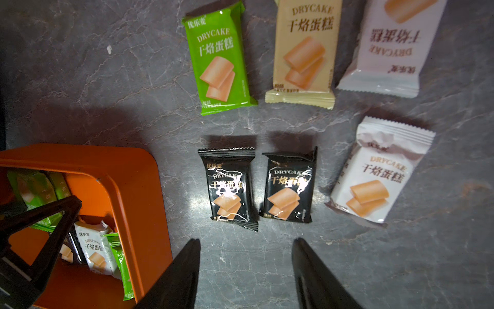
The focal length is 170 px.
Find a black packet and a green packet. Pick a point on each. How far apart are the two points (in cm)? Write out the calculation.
Black packet: at (290, 177), depth ≈ 15.5 cm
Green packet: at (213, 30), depth ≈ 13.5 cm
Offset across the image ≈ 12.7 cm
Depth offset = 15.5 - 13.5 = 2.0 cm
Total distance = √(offset across the image² + depth offset²) = √(12.7² + 2.0²) = 12.9 cm
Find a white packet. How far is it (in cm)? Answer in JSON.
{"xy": [391, 146], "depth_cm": 13.9}
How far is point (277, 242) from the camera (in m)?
0.198
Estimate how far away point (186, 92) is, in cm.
16.8
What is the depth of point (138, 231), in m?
0.170
